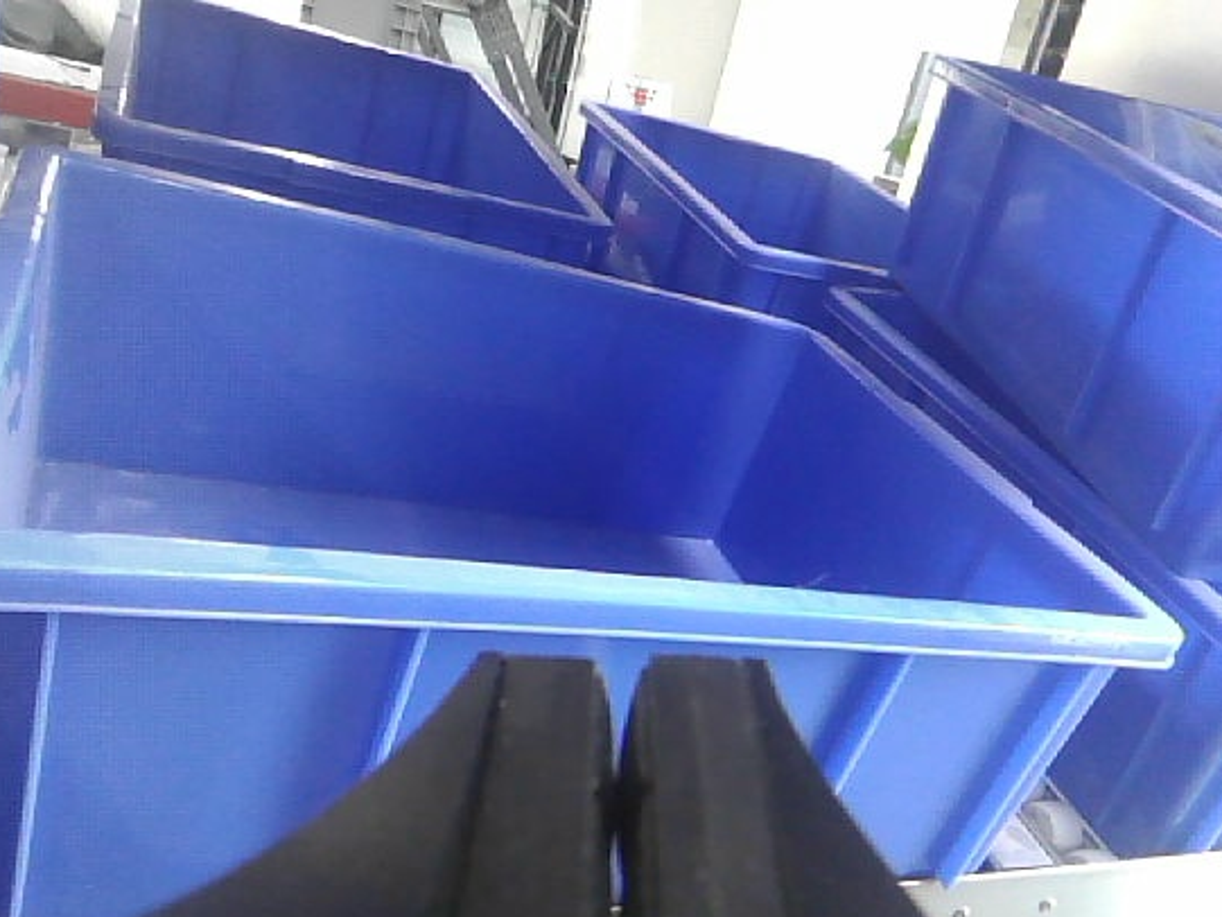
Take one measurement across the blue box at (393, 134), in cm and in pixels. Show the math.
Actual size ≈ 33.4 cm
Edge pixels: (105, 67), (571, 176)
Size in pixels = sqrt((571 - 105)^2 + (176 - 67)^2) = 479 px
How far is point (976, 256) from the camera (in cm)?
75.0
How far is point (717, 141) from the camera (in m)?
1.147
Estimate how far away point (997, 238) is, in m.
0.737
